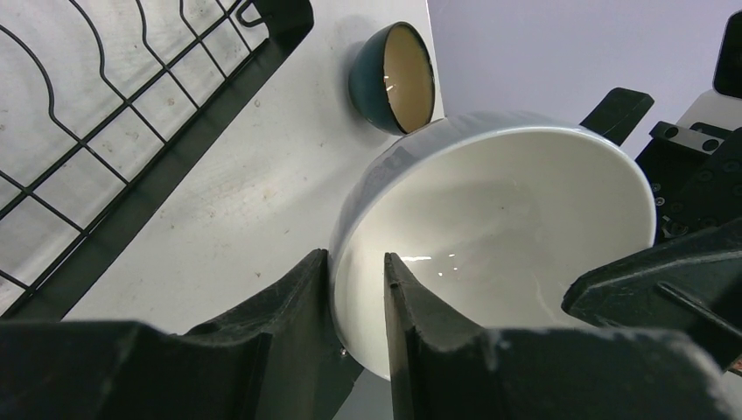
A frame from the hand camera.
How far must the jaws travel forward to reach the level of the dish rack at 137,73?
14.6 centimeters
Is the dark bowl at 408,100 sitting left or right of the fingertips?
right
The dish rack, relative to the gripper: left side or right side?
left
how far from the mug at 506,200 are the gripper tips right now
6.8 centimeters
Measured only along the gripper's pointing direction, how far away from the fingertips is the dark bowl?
33.1 centimeters
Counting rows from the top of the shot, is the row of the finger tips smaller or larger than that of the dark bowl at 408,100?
larger
